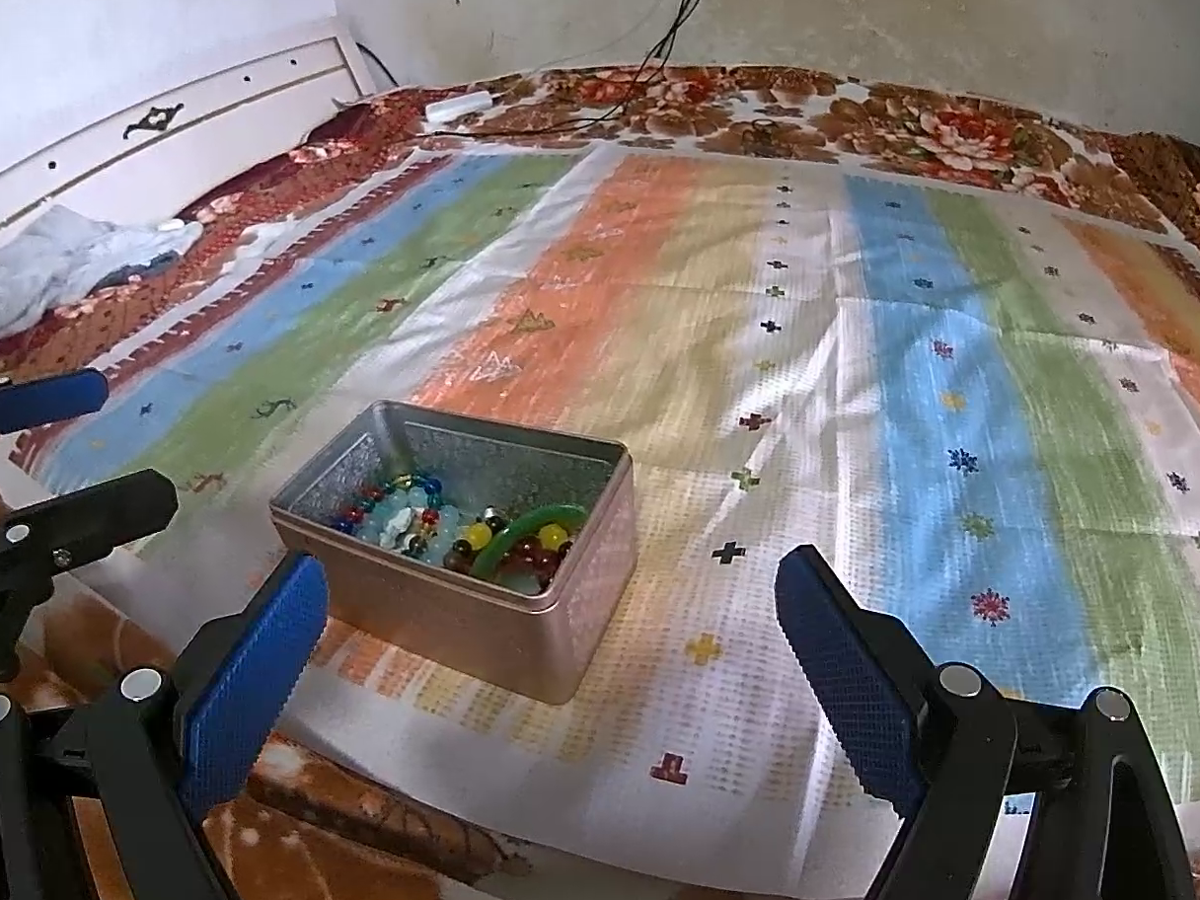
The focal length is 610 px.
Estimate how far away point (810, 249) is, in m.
0.551
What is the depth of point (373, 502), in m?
0.308
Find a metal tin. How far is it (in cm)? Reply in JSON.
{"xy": [533, 645], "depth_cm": 20.3}
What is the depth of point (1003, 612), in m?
0.221
